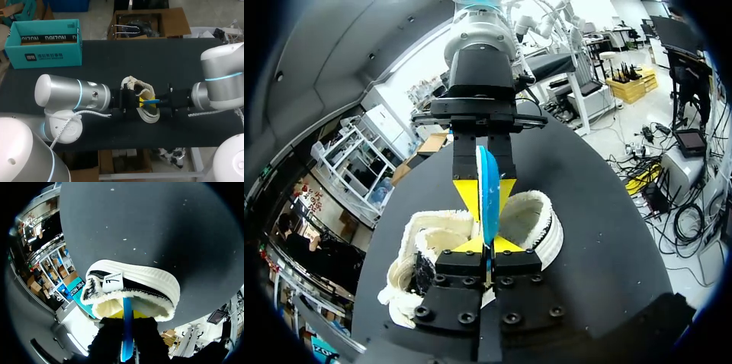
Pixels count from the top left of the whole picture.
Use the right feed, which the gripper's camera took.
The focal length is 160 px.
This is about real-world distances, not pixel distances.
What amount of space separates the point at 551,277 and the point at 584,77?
1.816 meters

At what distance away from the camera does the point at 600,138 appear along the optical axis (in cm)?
114.3

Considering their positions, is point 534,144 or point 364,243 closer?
point 534,144

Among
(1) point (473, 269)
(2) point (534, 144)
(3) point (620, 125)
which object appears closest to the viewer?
(1) point (473, 269)

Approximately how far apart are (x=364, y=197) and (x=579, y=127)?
11.410 ft

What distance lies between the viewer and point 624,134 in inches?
39.38

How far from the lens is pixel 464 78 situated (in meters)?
0.127

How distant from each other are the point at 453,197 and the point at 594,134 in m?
1.446

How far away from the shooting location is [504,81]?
13.1cm

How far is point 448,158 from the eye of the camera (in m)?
0.494

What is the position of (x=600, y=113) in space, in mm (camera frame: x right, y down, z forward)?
(1102, -638, 1233)

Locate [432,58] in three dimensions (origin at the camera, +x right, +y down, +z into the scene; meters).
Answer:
(-1.617, -3.360, 3.382)

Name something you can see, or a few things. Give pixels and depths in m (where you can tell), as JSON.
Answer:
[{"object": "shoe", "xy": [537, 220]}, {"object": "insole", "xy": [489, 175], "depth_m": 0.098}]

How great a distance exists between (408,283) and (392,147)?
414.1cm

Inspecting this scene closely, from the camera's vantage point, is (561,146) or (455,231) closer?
(455,231)

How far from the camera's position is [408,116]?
13.990ft

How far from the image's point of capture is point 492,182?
0.323 feet

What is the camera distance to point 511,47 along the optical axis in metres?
0.153
